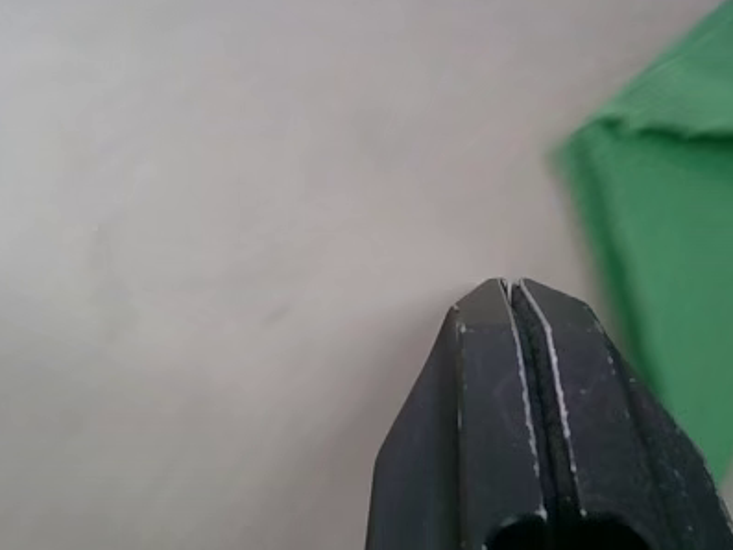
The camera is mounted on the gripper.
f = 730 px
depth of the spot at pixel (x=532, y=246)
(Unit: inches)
4.6 in

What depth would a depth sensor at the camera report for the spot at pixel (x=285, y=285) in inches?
4.5 in

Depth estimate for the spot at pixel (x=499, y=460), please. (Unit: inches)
2.4 in

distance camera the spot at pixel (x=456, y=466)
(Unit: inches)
2.5 in

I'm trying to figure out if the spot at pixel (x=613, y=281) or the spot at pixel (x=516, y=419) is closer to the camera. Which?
the spot at pixel (x=516, y=419)

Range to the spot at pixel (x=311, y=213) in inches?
4.8 in

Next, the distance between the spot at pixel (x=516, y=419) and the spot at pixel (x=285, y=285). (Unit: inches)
2.3 in

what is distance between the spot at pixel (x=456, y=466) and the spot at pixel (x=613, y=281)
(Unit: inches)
2.2 in

